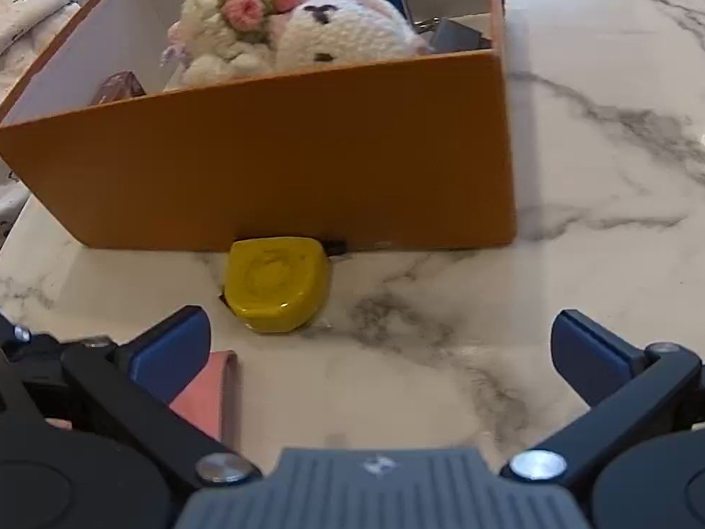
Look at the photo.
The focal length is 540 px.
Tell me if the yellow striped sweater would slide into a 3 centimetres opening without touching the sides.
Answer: Not in the image
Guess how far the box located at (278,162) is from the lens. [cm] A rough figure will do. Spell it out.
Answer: Twenty-four centimetres
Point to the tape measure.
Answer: (278,287)
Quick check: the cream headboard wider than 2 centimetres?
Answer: Cream headboard not found
